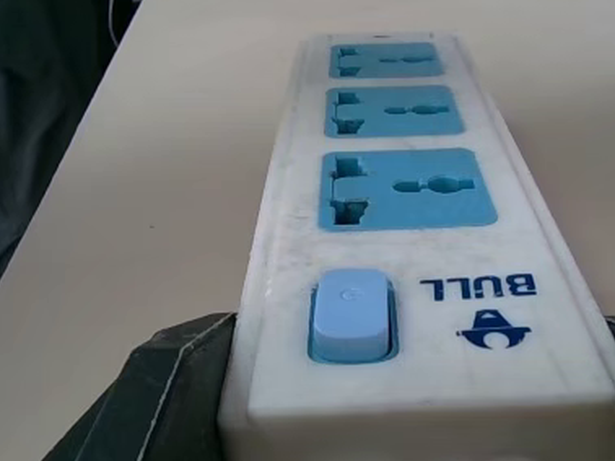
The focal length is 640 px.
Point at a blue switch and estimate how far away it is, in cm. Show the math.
Position in the image: (353, 328)
Edge pixels: (313, 316), (391, 316)
Apparent size = 391 - 313 = 78 px
Actual size: about 1.1 cm
Depth = focal length * actual size / apparent size = 640 * 1.1 / 78 = 9.0 cm
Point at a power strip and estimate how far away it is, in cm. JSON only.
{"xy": [427, 365], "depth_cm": 8.4}
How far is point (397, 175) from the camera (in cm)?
12.6
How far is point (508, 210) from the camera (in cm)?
11.5
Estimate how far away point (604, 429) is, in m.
0.080
